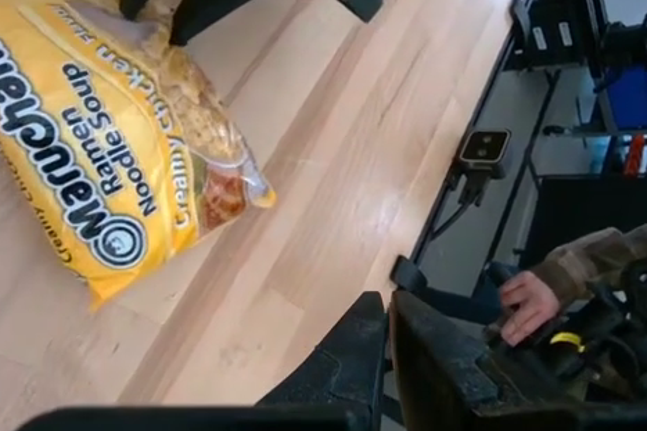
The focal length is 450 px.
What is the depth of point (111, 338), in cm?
23.3
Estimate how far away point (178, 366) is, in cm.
26.2
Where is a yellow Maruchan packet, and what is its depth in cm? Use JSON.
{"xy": [90, 100], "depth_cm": 18.7}
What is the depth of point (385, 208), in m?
0.395
